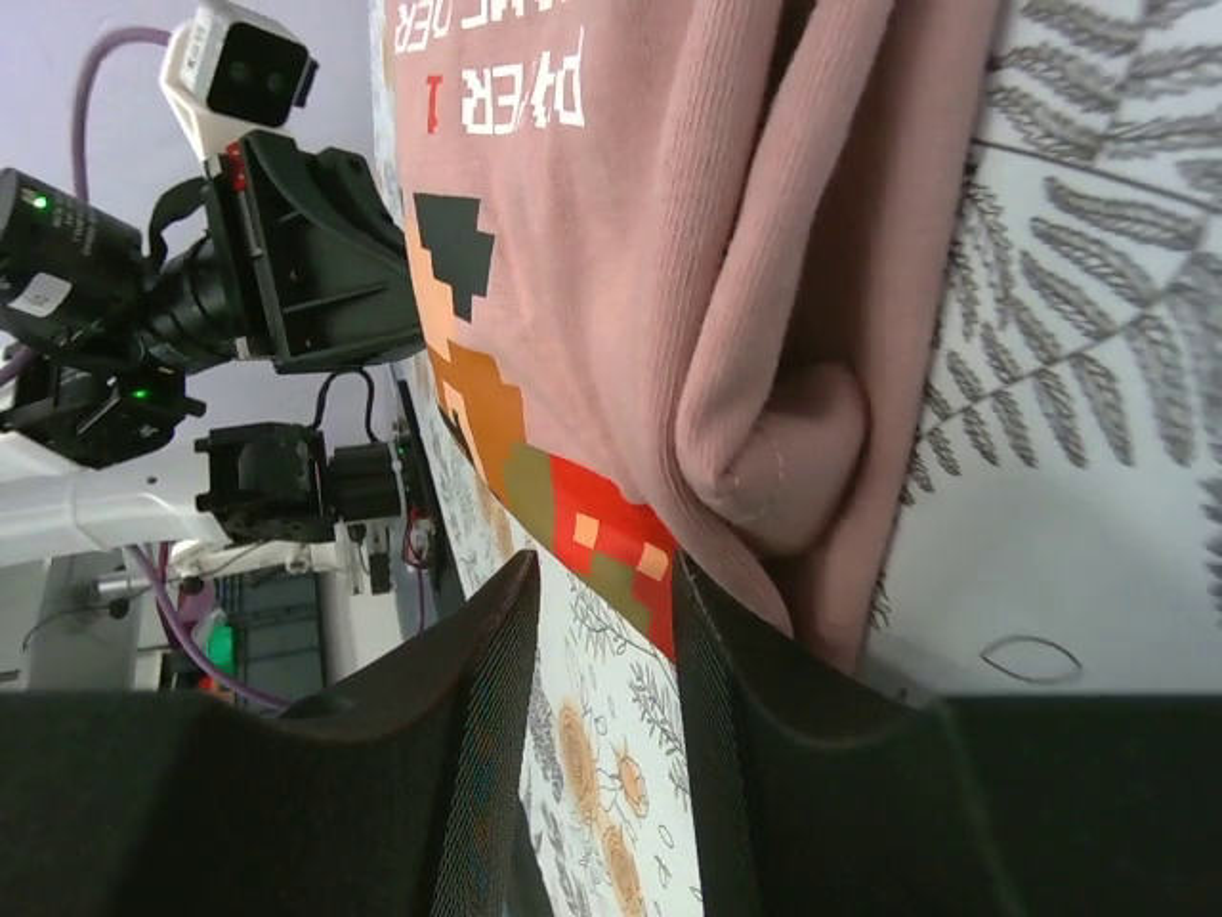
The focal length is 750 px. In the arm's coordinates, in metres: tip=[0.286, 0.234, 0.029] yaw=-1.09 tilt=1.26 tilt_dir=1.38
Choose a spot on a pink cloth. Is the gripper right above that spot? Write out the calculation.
Pink cloth: pixel (697, 354)
Where the gripper would land: (633, 559)
Error right in the image ≈ 0.046 m
Error up in the image ≈ 0.045 m
Image right, in the arm's axes = (cos(yaw), sin(yaw)) = (cos(-1.09), sin(-1.09)) = (0.462, -0.887)
Image up, in the arm's axes = (-sin(yaw), cos(yaw)) = (0.887, 0.462)
Move = error right × image right + error up × image up = 0.046 × (0.462, -0.887) + 0.045 × (0.887, 0.462) = (0.061, -0.020) m
Goal = tip + move = (0.286, 0.234) + (0.061, -0.020) = (0.347, 0.214) m
Distance to move = √(0.061² + (-0.020)²) = 0.064 m
Lined up (within 0.02 m)? 0.064 ≥ 0.02, so no
